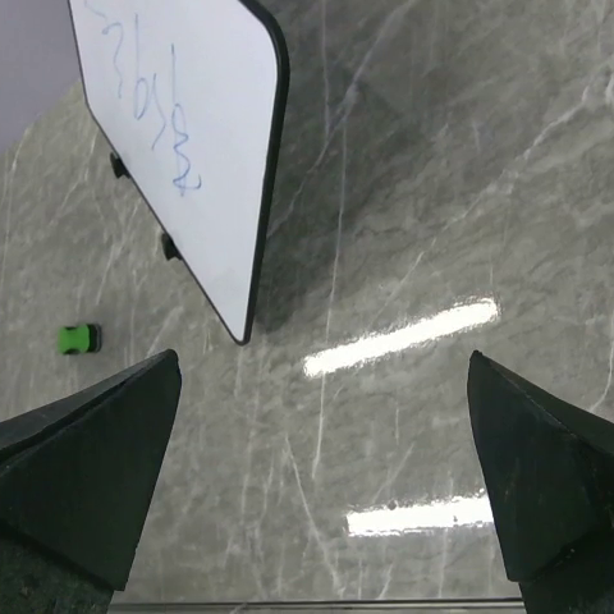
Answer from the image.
Question: How far must the arm move sideways so the gripper is aligned with the whiteboard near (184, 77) in centimetres? Number only. Positive means right.
Answer: -11.0

Question: How far in the gripper's pointing direction does the whiteboard lie beyond the fingertips in centimetres? Number only.
Answer: 27.9

